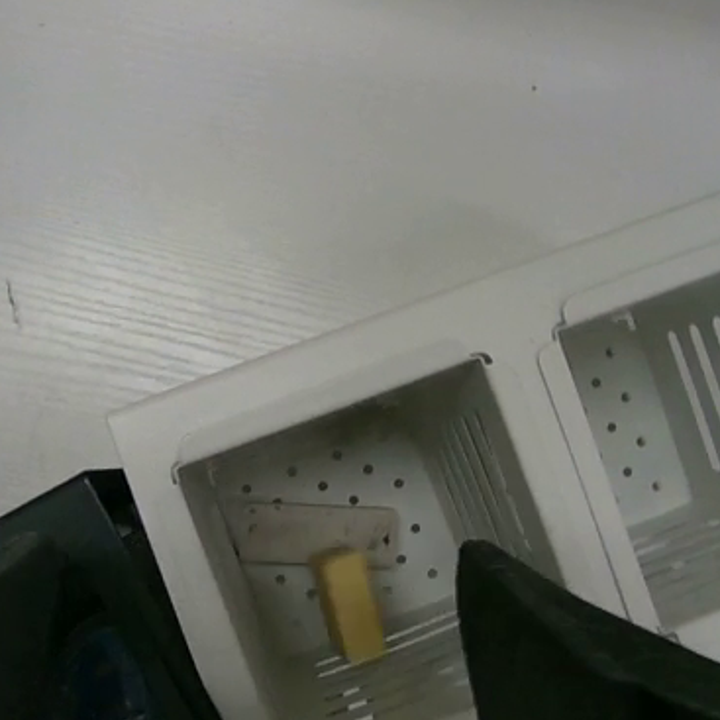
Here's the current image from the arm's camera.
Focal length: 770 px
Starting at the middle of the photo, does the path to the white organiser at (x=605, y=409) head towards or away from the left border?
away from
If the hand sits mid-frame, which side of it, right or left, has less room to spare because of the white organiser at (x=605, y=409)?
right
